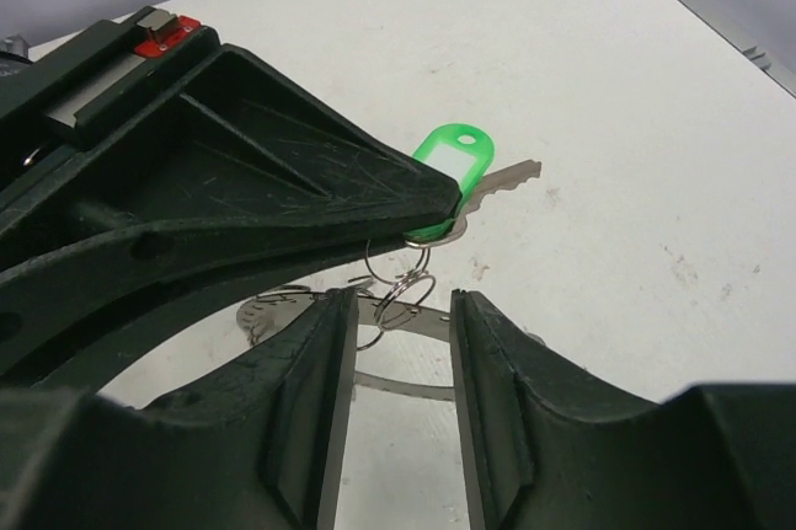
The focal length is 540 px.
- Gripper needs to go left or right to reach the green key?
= right
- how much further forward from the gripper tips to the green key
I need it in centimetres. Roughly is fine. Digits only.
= 4
